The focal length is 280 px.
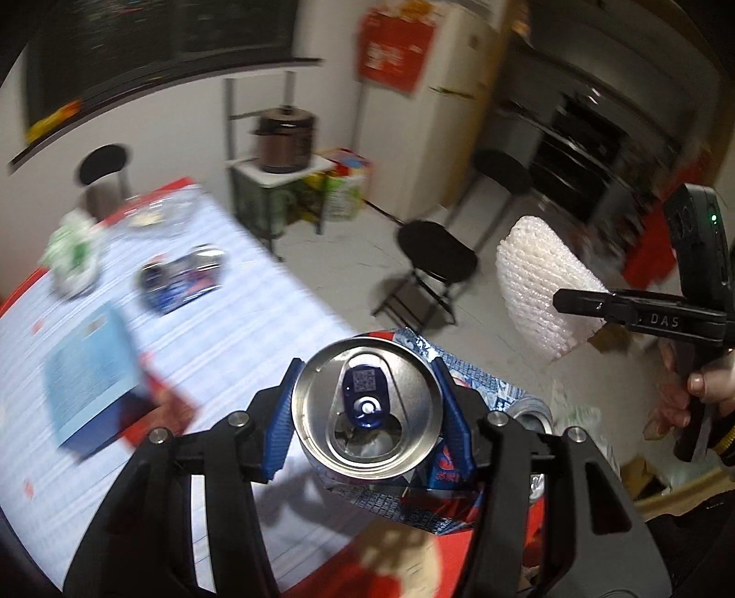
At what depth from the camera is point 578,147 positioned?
2067 mm

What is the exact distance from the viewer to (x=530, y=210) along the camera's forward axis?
2.44 meters

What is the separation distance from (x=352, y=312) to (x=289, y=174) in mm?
666

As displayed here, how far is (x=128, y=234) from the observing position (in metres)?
0.35

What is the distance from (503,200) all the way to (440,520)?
2838mm

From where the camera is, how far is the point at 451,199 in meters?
1.96

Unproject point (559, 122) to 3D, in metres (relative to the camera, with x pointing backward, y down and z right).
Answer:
(-2.214, -1.971, 2.186)

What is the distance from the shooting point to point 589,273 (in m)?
0.18

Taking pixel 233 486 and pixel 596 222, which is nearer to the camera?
pixel 233 486

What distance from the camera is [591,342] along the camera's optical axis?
136.9 cm

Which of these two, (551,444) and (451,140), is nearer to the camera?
(551,444)

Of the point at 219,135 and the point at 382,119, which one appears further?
the point at 382,119

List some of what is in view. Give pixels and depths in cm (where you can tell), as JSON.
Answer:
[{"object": "crushed blue drink can", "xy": [368, 442], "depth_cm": 9.3}, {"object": "net", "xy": [542, 295]}, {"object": "green-white bag", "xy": [74, 258]}, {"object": "blue checked table", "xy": [239, 322], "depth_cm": 28.7}, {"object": "blue box", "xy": [87, 368]}]

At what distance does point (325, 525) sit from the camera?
0.17 meters

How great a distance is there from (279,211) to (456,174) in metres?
1.23

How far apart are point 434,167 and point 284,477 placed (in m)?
1.70

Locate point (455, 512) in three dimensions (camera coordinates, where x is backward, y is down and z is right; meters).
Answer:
(-0.100, 0.103, 0.041)

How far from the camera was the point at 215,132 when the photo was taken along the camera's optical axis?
1.03 metres
